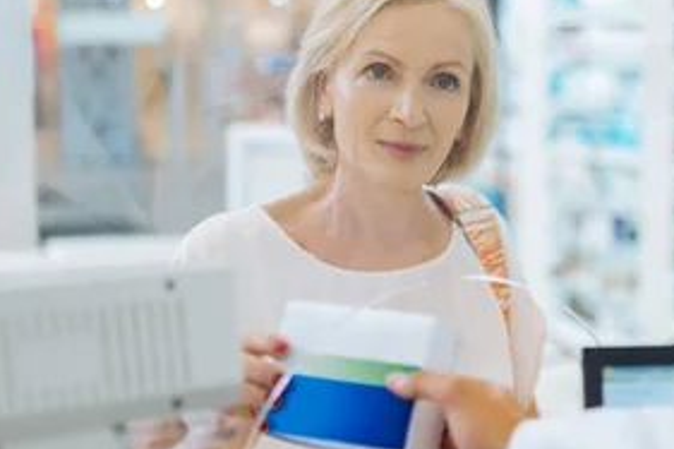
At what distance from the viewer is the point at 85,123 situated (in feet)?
4.21

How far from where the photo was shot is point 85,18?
1.27 metres

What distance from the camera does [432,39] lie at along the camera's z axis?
51.4 inches

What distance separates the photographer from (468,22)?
4.35 ft

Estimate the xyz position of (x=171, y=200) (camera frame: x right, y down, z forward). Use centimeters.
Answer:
(-19, -3, 137)

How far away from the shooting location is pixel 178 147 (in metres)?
1.40

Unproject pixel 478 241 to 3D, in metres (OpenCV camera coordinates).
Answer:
(0.17, 0.02, 1.41)

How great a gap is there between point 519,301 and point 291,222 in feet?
0.95

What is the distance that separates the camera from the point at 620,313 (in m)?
5.00

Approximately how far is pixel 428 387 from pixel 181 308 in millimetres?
333

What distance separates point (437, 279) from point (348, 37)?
0.96 ft

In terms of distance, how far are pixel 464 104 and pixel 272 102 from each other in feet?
0.79

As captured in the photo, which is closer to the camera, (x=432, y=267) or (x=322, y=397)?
(x=322, y=397)

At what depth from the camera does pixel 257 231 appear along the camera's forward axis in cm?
134

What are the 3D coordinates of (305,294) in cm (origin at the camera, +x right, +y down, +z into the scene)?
(-3, 8, 132)

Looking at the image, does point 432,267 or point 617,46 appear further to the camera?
point 617,46

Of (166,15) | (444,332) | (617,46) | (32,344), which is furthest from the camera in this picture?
(617,46)

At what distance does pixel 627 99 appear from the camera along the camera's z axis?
480cm

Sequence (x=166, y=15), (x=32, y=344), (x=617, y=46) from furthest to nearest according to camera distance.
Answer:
(x=617, y=46), (x=166, y=15), (x=32, y=344)

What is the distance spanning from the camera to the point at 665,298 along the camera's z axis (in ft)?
16.2

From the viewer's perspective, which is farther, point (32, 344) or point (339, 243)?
point (339, 243)

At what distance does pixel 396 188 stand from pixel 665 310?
3.85 m

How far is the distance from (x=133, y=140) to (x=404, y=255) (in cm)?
33
